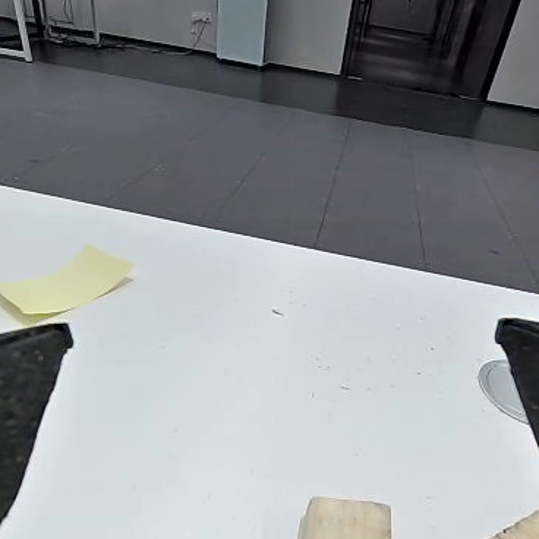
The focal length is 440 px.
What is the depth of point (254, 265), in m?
0.405
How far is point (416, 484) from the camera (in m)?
0.240
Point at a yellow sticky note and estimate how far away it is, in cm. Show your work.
Location: (94, 273)
Opposite edges: (14, 305), (120, 259)
Size in the image = √((120 − 14)² + (305 − 259)²) = 116 px
Physical size ≈ 8.8 cm
Distance from the camera = focal length × physical size / size in the image = 440 × 8.8 / 116 = 33.4 cm
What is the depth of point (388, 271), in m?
0.431
